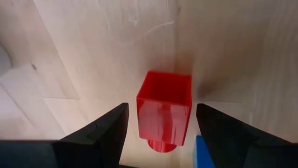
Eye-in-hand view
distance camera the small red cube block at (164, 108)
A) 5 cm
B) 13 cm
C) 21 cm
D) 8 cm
D
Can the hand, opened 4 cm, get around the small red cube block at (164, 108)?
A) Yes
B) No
A
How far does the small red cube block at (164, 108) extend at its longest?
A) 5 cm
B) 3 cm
A
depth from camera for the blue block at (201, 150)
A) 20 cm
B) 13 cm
B
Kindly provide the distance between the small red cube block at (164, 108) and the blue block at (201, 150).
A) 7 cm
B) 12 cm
A
